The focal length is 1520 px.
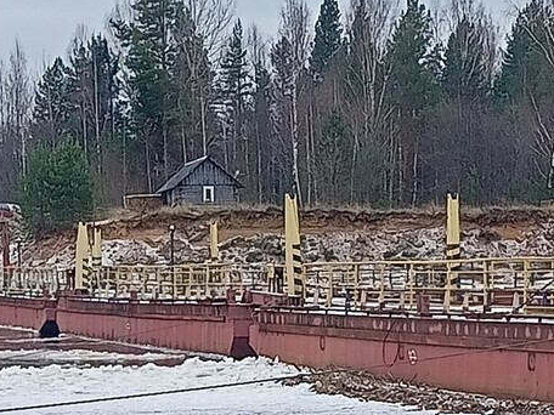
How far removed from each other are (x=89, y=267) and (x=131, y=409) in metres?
27.6

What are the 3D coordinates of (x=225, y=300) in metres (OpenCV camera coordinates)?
(-1.32, 2.37, 38.69)

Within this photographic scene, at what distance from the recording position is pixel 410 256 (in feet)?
217

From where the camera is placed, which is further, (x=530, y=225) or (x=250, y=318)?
(x=530, y=225)

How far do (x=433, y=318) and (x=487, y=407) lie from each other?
3302mm

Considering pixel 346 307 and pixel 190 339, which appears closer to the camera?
pixel 346 307

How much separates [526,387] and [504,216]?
142ft

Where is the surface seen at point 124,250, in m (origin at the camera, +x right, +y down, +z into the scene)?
(-7.38, 2.09, 73.27)

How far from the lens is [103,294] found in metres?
49.3

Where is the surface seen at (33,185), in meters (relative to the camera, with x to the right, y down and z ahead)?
(-12.61, -1.16, 78.35)

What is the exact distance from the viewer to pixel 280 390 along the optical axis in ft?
89.5

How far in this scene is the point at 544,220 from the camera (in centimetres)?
6589

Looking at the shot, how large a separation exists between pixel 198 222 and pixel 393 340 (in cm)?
4707

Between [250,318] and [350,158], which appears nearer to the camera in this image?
[250,318]

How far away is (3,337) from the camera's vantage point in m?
48.1

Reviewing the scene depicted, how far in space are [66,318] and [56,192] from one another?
2786 cm

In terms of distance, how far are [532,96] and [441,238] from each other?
11.8 meters

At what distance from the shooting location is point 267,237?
72431 mm

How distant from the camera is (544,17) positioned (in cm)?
7018

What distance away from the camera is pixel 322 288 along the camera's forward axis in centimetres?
3334

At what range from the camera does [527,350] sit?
78.2 ft

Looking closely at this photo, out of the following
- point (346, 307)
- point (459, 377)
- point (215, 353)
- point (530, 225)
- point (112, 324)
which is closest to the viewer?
point (459, 377)

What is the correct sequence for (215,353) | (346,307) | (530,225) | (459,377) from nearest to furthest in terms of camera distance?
(459,377) → (346,307) → (215,353) → (530,225)
